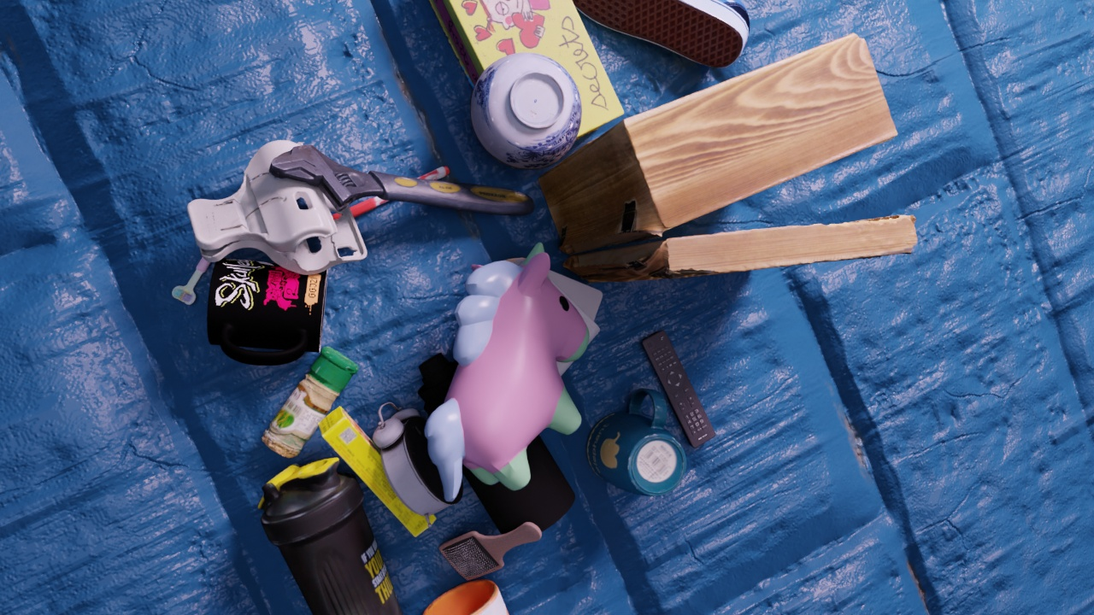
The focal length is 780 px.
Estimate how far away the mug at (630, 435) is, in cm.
82.5
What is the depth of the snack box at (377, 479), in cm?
77.4
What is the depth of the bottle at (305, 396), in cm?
77.3
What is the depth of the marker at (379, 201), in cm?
80.4
